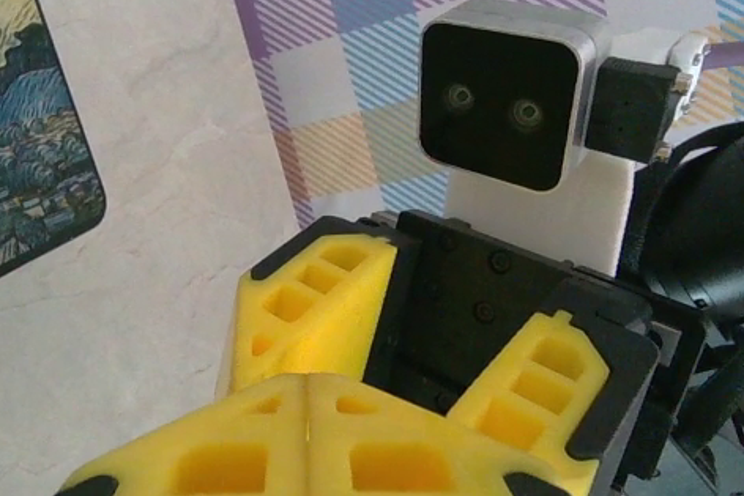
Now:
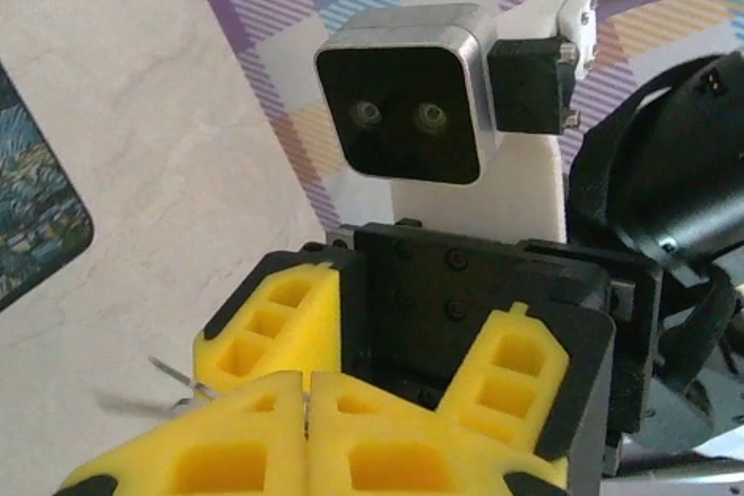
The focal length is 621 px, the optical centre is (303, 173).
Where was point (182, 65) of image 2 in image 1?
[201, 60]
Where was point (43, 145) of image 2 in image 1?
[72, 113]
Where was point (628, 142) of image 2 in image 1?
moved
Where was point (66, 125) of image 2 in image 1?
[83, 97]
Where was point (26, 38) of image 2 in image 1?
[58, 3]
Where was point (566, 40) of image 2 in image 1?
moved
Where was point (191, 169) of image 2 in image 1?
[193, 165]
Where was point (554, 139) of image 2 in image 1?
moved
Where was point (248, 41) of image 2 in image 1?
[264, 50]
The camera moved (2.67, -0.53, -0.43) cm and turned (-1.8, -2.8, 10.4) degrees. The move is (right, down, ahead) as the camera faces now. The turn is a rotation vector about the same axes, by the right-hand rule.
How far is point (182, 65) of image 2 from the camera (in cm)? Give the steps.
In image 1: (201, 60)
Lens distortion: small
Corrected for the turn = (201, 60) rotated by (1.8, 2.8, -10.4) degrees = (211, 58)
Disparity in x = 211 - 182 = 29 px
Pixels from centre = 211 - 303 = -92 px
Depth = (focal length · move right - pixels from centre · move ahead) / disparity = (621 · 2.67 - (-92) · (-0.43)) / 29 = (1658.07 - 39.56) / 29 = 1618.51 / 29 = 55.8 cm
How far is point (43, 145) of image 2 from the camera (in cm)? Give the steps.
In image 1: (72, 113)
Lens distortion: small
Corrected for the turn = (72, 113) rotated by (1.8, 2.8, -10.4) degrees = (97, 134)
Disparity in x = 97 - 43 = 54 px
Pixels from centre = 97 - 303 = -206 px
Depth = (focal length · move right - pixels from centre · move ahead) / disparity = (621 · 2.67 - (-206) · (-0.43)) / 54 = (1658.07 - 88.58) / 54 = 1569.49 / 54 = 29.1 cm
